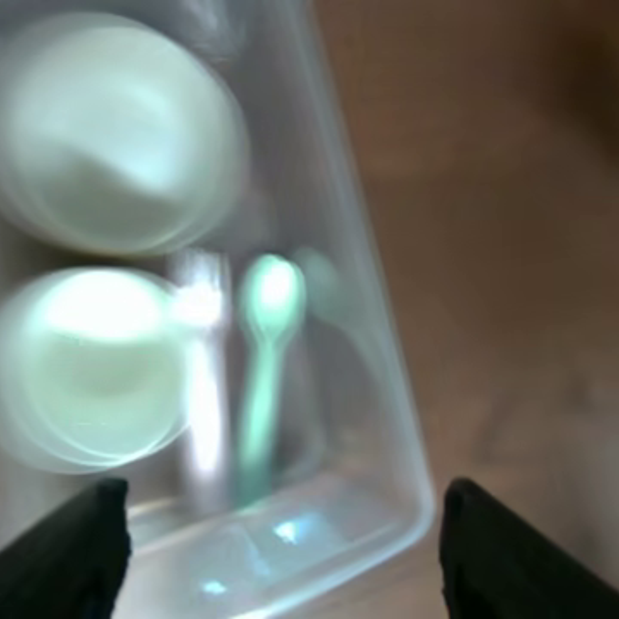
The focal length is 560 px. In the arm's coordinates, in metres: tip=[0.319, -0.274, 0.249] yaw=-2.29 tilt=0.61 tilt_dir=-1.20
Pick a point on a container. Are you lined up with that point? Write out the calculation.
Container: pixel (239, 564)
Spot straight below the gripper: (164, 414)
Offset right in the picture ≈ 0.064 m
Offset up in the picture ≈ -0.108 m
Picture right, in the arm's axes = (cos(yaw), sin(yaw)) = (cos(-2.29), sin(-2.29)) = (-0.659, -0.752)
Picture up, in the arm's axes = (-sin(yaw), cos(yaw)) = (0.752, -0.659)
Move = offset right × picture right + offset up × picture up = 0.064 × (-0.659, -0.752) + (-0.108) × (0.752, -0.659) = (-0.123, 0.023) m
Goal = tip + move = (0.319, -0.274) + (-0.123, 0.023) = (0.196, -0.251) m
Distance to move = √((-0.123)² + 0.023²) = 0.125 m
Lined up (within 0.02 m)? 0.125 ≥ 0.02, so no
